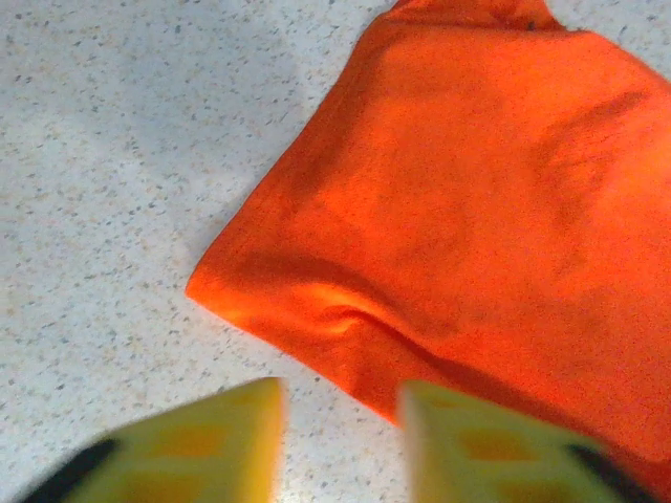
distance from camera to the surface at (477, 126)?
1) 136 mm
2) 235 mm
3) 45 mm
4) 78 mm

2)

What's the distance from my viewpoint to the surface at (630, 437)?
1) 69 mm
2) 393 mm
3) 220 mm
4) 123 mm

3)

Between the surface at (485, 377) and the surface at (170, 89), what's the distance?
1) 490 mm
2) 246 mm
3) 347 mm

2)

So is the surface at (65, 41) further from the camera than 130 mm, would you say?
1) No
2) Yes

2)

